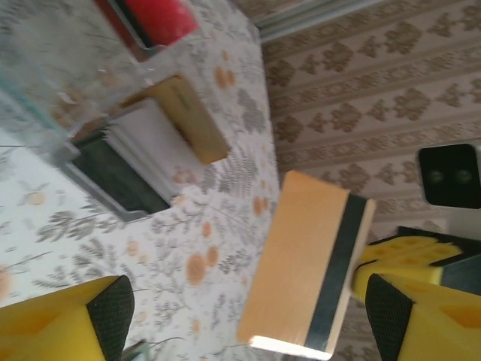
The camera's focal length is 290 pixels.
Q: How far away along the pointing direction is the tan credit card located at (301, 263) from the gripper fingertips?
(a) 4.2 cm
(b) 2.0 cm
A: (a)
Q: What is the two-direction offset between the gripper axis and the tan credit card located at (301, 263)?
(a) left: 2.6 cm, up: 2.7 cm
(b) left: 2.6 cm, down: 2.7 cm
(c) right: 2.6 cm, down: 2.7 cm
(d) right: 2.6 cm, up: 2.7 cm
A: (c)
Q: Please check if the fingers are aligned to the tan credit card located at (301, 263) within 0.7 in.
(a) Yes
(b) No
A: (b)
